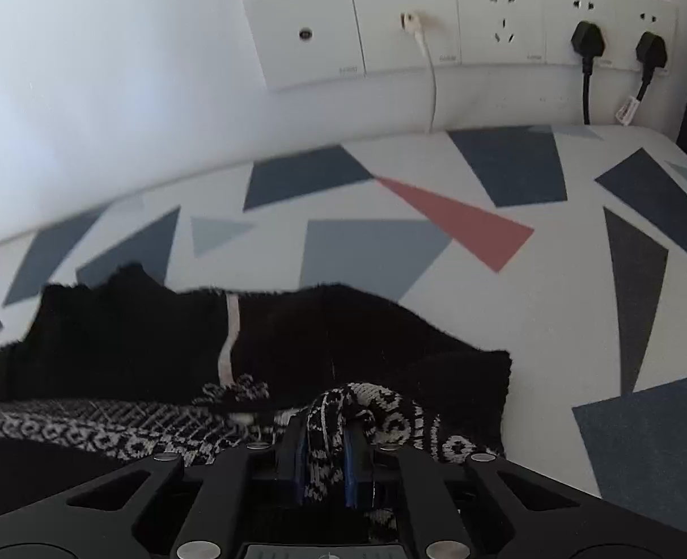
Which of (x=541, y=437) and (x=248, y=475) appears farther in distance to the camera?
(x=541, y=437)

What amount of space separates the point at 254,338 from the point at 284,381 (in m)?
0.033

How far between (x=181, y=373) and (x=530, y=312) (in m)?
0.204

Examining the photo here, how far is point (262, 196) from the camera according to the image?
0.348 metres

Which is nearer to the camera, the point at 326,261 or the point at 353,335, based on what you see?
the point at 353,335

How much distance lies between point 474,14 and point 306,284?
276mm

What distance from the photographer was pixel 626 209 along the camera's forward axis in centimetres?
28.2

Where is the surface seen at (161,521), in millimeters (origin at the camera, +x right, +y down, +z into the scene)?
(-33, 43, 63)

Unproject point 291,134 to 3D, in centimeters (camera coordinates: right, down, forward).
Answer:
(-4.8, -13.8, 38.5)

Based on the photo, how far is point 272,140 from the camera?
1.272 ft

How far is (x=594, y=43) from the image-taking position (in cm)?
30.0

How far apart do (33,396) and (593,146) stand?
1.653ft

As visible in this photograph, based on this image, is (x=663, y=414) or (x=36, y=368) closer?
(x=663, y=414)

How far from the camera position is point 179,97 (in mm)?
345

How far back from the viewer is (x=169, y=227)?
0.344m

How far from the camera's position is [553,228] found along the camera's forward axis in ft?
0.906

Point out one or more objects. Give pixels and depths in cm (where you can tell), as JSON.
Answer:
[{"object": "patterned knit", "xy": [89, 425]}, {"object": "black garment", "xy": [135, 329], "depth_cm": 24.7}]

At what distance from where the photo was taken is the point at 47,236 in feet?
1.266
